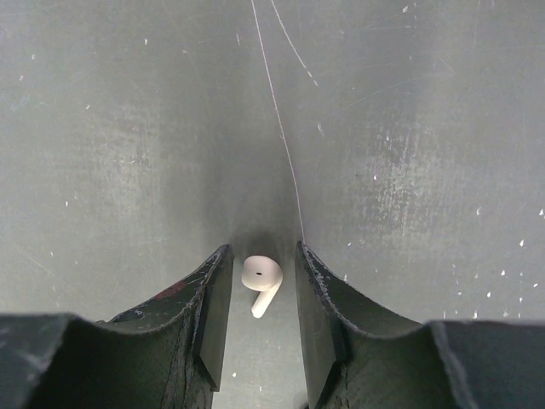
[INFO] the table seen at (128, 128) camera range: 0.142 m
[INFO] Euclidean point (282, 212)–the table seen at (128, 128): 0.075 m
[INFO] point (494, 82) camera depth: 0.128 m
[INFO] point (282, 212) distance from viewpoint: 0.147 m
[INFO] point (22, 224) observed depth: 0.156 m
